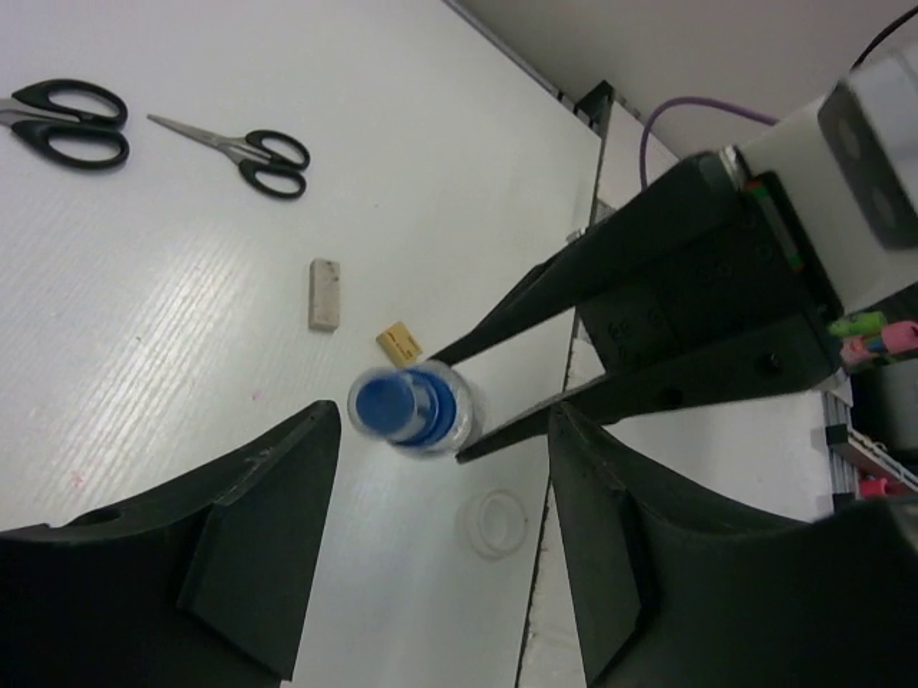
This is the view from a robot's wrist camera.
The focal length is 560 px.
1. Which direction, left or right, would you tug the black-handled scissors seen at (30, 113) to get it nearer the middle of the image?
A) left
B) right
B)
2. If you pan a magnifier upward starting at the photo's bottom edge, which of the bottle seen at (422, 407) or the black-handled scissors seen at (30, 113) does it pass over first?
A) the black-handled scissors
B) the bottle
B)
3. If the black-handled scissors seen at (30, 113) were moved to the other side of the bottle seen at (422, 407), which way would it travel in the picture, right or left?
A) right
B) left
A)
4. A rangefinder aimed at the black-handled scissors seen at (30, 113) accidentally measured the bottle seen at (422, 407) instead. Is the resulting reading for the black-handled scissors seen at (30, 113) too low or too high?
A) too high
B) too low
B)
